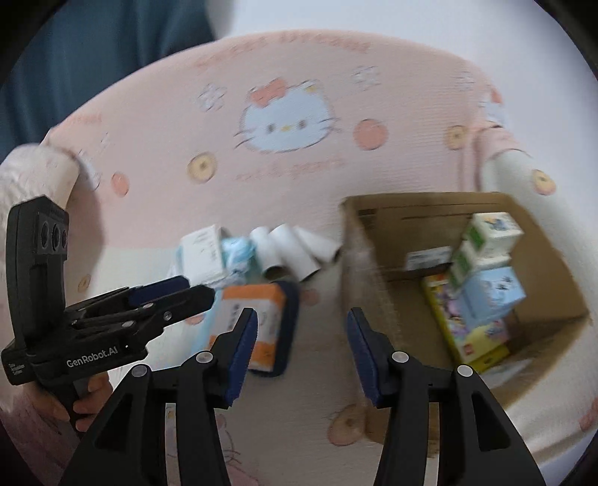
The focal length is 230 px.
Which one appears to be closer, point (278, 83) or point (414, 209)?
point (414, 209)

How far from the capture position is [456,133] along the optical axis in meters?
0.363

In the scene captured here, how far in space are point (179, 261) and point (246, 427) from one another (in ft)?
1.191

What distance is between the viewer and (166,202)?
20.37 inches

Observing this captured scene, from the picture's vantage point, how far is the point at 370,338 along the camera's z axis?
0.091m

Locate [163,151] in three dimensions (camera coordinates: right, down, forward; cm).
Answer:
(-31.8, -25.7, 45.3)

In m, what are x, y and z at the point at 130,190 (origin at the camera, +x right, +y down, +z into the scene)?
(-0.465, -0.189, 0.511)

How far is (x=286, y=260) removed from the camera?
0.429 metres

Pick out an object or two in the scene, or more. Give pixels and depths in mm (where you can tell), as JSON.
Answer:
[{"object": "blue packet", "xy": [239, 258], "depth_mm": 433}, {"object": "blue box", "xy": [490, 295]}, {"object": "pink cartoon-cat blanket", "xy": [284, 168], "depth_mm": 444}, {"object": "white box", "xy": [202, 254], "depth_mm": 456}, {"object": "flat yellow box", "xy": [449, 318], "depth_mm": 288}, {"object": "orange-white box", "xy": [269, 316]}]

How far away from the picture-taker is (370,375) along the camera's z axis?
7.5 cm

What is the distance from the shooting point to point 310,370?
27.6 centimetres

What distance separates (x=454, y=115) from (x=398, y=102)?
143 millimetres

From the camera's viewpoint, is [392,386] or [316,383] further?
[316,383]

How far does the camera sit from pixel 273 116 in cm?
40.0

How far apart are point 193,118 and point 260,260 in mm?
354

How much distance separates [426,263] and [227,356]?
34.8 centimetres

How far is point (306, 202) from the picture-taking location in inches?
18.15
